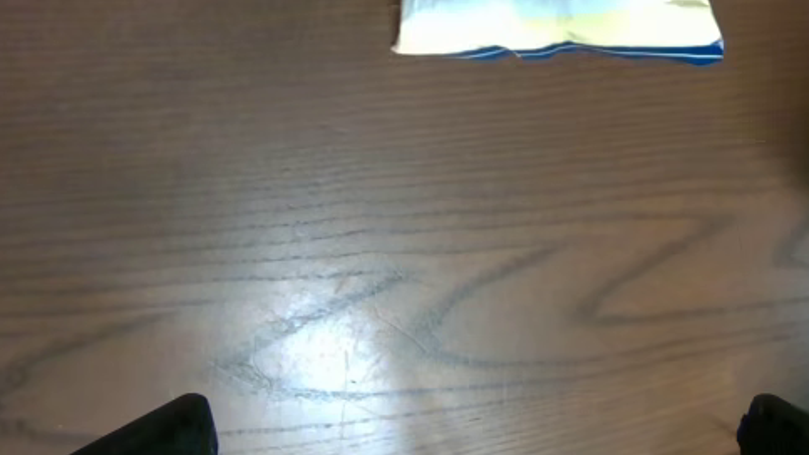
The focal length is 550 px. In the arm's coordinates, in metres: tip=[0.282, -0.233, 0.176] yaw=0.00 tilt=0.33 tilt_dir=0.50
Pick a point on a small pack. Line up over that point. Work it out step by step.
Small pack: at (493, 17)
Where the gripper would land: (361, 195)
Error right in the image ≈ 0.061 m
Error up in the image ≈ 0.081 m
Image right, in the arm's axes = (cos(yaw), sin(yaw)) = (cos(0.00), sin(0.00)) = (1.000, 0.000)
Image up, in the arm's axes = (-sin(yaw), cos(yaw)) = (0.000, 1.000)
Move = error right × image right + error up × image up = 0.061 × (1.000, 0.000) + 0.081 × (0.000, 1.000) = (0.061, 0.081) m
New position = tip + move = (0.282, -0.233) + (0.061, 0.081) = (0.343, -0.152) m
Length of the move = √(0.061² + 0.081²) = 0.101 m
Lined up before moving (within 0.02 m)? 0.101 ≥ 0.02, so no
